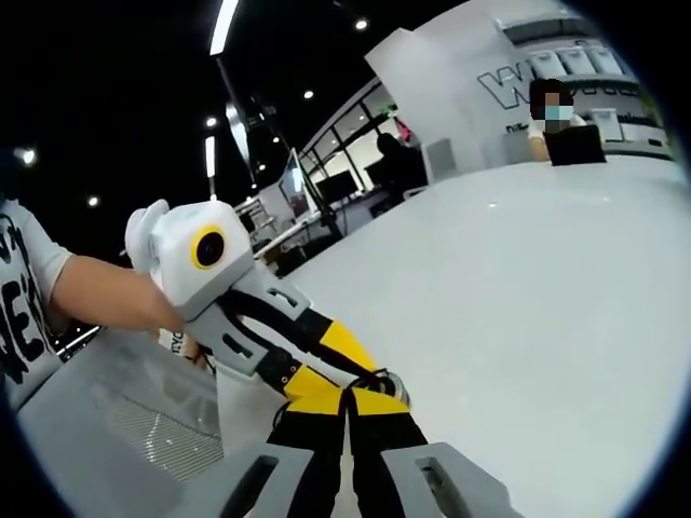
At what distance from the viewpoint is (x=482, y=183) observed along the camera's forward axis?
600mm

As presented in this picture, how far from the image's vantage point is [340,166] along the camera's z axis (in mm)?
3719

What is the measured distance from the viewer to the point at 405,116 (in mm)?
1991

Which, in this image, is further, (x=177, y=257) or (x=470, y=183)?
(x=470, y=183)

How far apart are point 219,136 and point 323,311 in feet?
10.182

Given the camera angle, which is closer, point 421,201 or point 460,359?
point 460,359

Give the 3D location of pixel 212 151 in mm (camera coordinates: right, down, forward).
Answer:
(-1695, -1534, 2178)

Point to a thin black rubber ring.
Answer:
(388,383)

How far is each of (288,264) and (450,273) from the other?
298.2 cm

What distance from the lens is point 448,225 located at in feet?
1.340

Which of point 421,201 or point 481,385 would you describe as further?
point 421,201

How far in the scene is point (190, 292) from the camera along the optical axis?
11.9cm

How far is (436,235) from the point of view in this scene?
0.386 m

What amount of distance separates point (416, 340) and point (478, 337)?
56mm

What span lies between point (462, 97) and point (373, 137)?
1722mm

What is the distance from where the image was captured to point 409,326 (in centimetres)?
20.8

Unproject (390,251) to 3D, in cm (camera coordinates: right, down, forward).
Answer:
(7.9, -4.2, 42.2)

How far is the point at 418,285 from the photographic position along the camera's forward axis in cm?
26.9
